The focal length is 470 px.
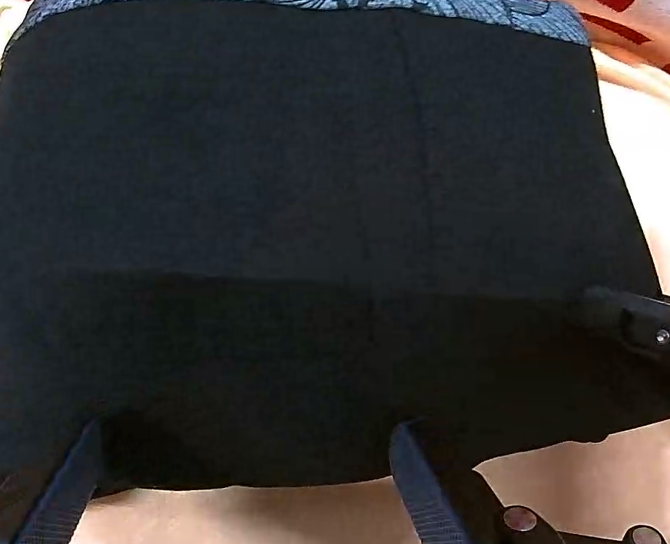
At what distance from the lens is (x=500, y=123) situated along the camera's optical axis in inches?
6.99

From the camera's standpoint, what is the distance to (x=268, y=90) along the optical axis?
6.45 inches

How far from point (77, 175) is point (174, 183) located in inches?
1.38

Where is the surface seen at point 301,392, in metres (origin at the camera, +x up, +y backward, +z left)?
(-0.035, -0.137, 0.009)

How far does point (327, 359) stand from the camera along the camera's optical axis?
5.55 inches

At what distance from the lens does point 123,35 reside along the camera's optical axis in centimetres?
16.0

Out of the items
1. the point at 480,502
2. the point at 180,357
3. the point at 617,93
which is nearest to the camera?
the point at 480,502

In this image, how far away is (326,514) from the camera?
7.91 inches

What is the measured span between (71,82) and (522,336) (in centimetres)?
19.0

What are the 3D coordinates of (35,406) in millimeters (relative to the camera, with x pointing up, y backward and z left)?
(-42, -121, 91)

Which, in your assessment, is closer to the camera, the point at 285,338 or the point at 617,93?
the point at 285,338

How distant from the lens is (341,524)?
0.201m

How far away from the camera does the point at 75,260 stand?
0.441 feet

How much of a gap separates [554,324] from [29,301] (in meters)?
0.180

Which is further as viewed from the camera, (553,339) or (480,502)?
(553,339)

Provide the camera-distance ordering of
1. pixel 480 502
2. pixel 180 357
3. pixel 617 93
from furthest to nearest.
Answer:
pixel 617 93
pixel 180 357
pixel 480 502

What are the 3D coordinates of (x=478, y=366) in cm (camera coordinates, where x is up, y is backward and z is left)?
(-3.0, -15.0, -4.8)

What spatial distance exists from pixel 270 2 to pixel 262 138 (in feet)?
0.230

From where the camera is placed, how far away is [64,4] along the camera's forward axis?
0.160 m

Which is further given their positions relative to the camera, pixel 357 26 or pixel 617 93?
pixel 617 93

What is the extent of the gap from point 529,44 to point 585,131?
4.8 centimetres

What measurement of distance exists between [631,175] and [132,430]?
1.090 ft

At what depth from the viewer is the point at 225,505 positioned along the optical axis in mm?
194
